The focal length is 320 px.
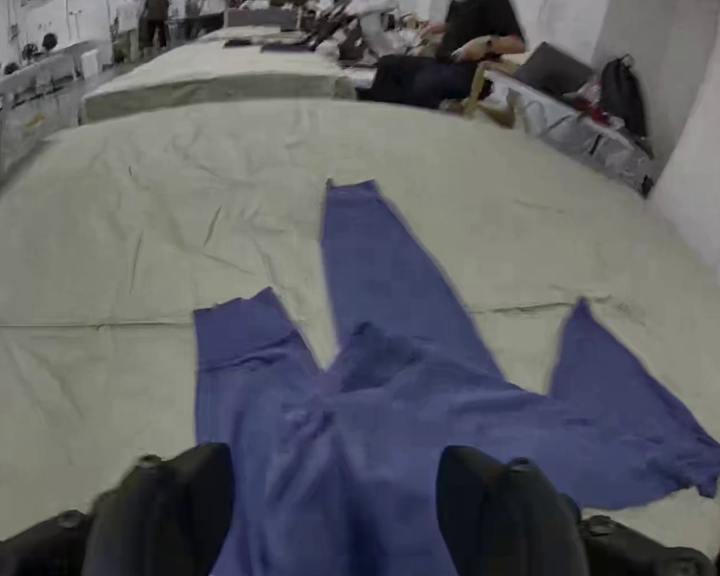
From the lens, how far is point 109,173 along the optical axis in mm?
408

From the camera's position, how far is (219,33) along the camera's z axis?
282.3cm

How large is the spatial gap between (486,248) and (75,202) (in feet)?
1.978

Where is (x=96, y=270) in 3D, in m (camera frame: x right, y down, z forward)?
(-0.289, -0.023, 0.276)

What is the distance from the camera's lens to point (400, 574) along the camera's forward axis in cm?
15.2

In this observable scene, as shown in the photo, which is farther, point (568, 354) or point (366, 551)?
point (568, 354)

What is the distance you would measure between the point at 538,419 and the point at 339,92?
4.180 feet

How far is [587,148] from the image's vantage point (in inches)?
54.59

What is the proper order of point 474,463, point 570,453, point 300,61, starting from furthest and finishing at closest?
point 300,61
point 570,453
point 474,463

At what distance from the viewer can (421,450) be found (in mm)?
218

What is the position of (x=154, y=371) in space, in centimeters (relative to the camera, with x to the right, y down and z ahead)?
(-16.8, 6.7, 22.3)

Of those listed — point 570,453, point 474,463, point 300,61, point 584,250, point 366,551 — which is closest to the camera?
point 474,463

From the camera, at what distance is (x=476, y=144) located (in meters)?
0.714

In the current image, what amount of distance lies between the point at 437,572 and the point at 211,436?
0.603 ft

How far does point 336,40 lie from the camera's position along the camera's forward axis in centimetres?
352.4

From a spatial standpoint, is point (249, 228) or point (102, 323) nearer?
point (102, 323)

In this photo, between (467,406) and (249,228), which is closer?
(467,406)

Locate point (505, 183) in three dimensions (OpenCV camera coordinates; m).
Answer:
(0.290, -0.209, 0.585)

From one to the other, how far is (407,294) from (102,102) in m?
1.391

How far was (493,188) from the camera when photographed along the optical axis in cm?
55.4

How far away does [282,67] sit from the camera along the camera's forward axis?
112.0 centimetres

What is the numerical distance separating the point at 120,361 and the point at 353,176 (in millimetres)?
403

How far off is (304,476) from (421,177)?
0.481 metres
